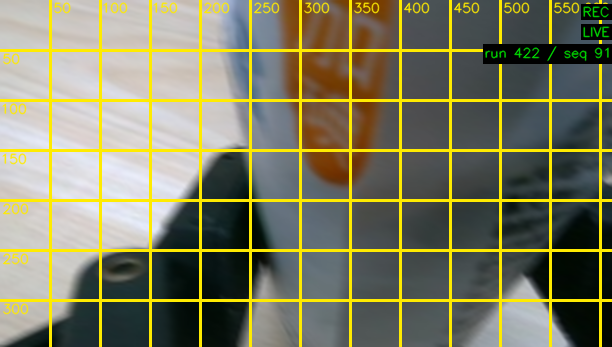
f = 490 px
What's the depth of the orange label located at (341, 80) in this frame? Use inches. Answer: 1.6 in.
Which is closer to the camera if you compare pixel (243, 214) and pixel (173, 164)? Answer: Pixel (243, 214).
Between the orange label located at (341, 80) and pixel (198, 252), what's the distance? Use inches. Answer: 1.6 in.
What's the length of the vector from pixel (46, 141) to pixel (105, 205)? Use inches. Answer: 1.3 in.
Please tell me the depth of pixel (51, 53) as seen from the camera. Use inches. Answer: 7.6 in.
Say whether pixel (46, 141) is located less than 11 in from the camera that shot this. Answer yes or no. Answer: Yes.
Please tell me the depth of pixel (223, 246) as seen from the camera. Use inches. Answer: 2.8 in.
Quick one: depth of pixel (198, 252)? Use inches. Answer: 2.8 in.
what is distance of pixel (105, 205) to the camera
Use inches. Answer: 6.1 in.
